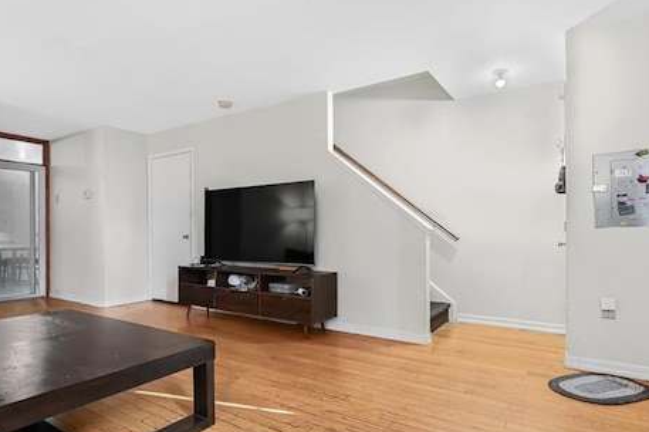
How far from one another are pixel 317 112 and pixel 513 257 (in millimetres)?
2437

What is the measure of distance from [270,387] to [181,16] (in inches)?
96.4

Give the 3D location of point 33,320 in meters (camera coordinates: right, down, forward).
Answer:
(-1.81, 0.65, 2.45)

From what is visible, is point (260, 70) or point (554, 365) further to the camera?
point (260, 70)

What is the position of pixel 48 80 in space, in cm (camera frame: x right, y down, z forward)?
(-253, -124, 369)

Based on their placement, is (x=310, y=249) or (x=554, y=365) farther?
(x=310, y=249)

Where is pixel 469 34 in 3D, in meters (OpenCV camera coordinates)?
(1.02, -1.29, 3.05)

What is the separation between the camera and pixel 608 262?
288cm

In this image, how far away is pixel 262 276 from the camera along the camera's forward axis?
159 inches

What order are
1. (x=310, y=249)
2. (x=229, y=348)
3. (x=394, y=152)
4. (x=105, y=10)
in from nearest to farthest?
(x=105, y=10) < (x=229, y=348) < (x=310, y=249) < (x=394, y=152)

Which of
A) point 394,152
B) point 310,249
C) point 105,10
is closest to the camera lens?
point 105,10

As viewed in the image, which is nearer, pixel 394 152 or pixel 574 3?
pixel 574 3

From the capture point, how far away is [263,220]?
4276mm

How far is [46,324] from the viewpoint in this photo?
235 centimetres

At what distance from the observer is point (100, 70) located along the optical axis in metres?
3.52

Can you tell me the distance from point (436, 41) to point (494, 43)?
1.45 feet

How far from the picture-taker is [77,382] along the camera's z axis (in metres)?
1.49

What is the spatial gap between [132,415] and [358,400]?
125 centimetres

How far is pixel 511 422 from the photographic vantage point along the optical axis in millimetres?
2143

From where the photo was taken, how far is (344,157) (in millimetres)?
4329

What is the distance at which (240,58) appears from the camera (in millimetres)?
3340

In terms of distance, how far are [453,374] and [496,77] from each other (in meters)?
2.63

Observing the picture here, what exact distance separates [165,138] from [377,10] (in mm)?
3801
